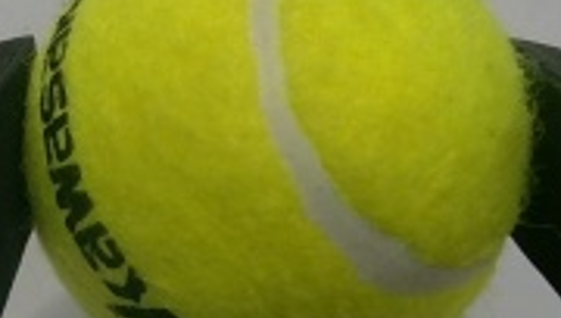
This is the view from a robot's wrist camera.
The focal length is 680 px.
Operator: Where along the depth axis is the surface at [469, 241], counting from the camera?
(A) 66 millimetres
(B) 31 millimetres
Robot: A
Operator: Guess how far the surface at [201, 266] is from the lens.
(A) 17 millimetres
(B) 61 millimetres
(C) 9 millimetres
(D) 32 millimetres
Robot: B
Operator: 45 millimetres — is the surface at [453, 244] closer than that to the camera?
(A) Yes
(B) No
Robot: B
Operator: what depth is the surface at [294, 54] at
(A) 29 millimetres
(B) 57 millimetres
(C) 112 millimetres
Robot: B
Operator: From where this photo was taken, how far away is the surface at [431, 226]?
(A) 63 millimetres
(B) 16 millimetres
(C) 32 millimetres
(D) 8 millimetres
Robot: A
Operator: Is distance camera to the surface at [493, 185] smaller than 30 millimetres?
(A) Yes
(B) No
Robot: B
